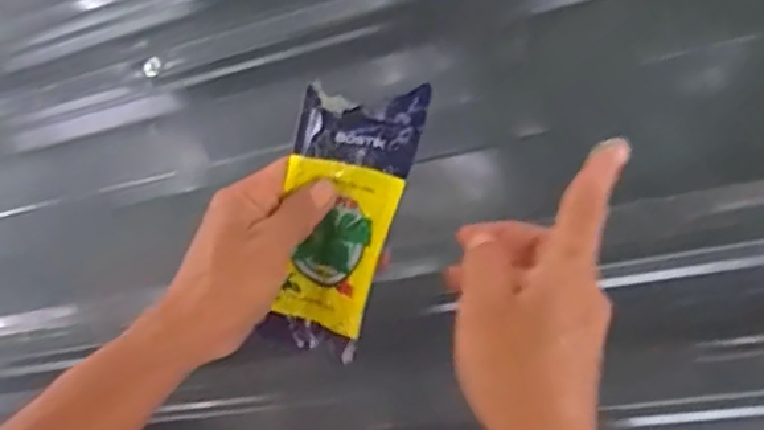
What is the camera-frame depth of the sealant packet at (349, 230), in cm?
45.2
